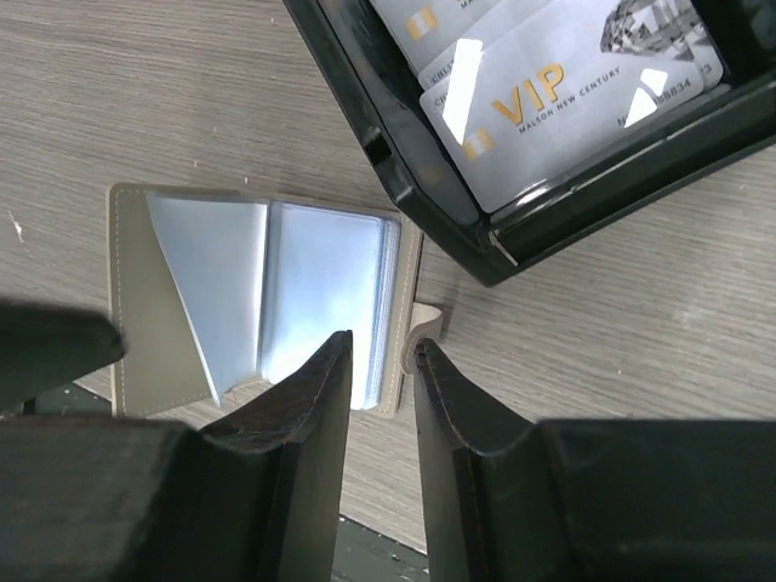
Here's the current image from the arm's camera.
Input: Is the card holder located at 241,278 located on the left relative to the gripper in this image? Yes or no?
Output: yes
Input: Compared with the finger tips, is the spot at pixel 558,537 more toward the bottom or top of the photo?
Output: bottom
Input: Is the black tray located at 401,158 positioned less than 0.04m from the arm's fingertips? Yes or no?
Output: no
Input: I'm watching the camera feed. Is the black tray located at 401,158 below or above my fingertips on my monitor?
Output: above
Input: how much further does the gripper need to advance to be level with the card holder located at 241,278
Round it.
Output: approx. 0.07m
